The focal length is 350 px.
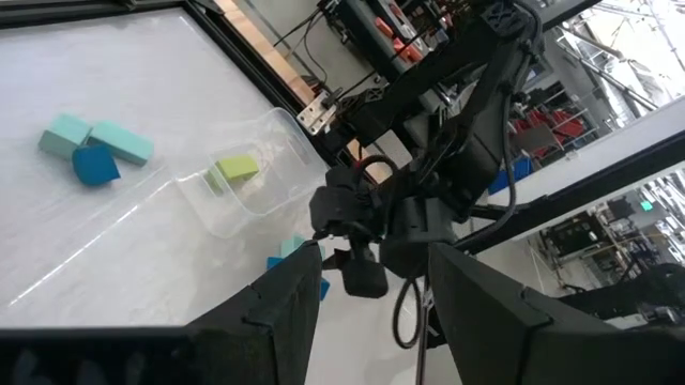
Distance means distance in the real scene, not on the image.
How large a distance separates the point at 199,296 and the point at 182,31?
17.67 inches

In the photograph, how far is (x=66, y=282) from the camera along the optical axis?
0.986 ft

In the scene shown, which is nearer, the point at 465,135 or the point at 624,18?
the point at 465,135

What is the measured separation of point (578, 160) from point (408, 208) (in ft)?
13.936

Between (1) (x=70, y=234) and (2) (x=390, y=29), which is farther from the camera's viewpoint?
(2) (x=390, y=29)

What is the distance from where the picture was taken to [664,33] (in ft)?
11.067

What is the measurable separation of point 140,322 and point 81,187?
0.149 m

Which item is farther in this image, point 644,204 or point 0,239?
point 644,204

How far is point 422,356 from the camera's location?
604 millimetres

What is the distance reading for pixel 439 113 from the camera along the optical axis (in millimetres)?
1148

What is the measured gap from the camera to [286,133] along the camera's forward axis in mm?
651

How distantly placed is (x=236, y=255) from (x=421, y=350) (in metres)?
0.380

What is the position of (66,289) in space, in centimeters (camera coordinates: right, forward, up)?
(-24.3, 29.9, -8.2)

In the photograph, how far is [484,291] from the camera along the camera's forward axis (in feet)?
0.237

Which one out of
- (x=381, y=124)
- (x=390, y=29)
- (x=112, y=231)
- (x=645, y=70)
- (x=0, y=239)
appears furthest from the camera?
(x=645, y=70)

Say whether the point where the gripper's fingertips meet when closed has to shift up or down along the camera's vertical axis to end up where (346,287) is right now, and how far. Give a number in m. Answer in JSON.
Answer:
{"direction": "down", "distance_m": 0.088}

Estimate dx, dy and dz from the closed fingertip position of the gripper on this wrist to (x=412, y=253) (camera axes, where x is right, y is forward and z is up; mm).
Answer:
(55, 228, -38)

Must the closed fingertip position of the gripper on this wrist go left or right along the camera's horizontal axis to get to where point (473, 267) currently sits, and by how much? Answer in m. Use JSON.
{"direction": "right", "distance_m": 0.021}

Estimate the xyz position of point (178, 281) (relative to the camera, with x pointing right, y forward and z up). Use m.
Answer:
(-0.180, 0.371, -0.093)

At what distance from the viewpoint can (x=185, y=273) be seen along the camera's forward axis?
1.252ft

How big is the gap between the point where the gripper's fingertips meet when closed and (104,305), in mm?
317

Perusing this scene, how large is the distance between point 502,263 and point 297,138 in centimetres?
335.4

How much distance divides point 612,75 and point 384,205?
4581 mm

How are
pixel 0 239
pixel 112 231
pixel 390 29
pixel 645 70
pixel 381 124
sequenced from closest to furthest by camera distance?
pixel 0 239
pixel 112 231
pixel 381 124
pixel 390 29
pixel 645 70

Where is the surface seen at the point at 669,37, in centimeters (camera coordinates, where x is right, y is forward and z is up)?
(316.3, 335.9, 154.1)

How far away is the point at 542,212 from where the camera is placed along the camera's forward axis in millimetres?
637

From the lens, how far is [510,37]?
1.396 ft
